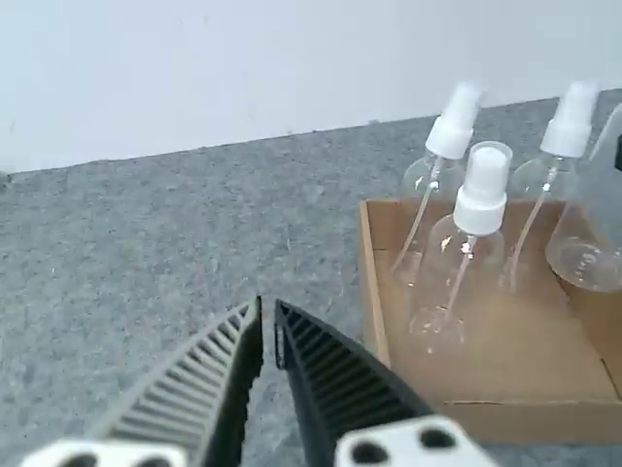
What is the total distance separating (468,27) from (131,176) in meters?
0.349

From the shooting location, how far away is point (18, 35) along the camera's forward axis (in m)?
0.355

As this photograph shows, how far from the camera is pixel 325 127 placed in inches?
17.58

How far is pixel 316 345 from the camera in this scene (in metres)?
0.110

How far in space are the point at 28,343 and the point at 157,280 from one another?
84 mm

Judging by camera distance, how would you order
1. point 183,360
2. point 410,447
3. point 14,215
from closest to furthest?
1. point 410,447
2. point 183,360
3. point 14,215

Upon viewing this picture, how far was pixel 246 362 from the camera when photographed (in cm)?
11.0

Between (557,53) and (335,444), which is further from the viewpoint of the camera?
(557,53)

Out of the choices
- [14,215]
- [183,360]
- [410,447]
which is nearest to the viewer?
[410,447]

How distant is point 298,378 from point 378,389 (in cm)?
2.0

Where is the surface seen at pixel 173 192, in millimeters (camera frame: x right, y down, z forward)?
(-115, -38, 370)

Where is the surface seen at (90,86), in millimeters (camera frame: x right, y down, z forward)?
(-195, -135, 392)

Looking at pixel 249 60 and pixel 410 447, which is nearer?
pixel 410 447

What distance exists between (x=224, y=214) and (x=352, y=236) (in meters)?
0.104

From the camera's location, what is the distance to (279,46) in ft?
1.323

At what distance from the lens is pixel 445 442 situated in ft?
0.252

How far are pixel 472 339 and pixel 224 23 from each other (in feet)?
1.058

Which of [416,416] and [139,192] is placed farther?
[139,192]

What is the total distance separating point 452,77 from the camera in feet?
1.491

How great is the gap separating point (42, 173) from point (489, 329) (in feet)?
1.295

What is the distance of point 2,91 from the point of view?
14.93 inches

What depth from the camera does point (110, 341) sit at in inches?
10.64

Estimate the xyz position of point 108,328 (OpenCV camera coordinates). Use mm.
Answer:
(-127, 57, 276)
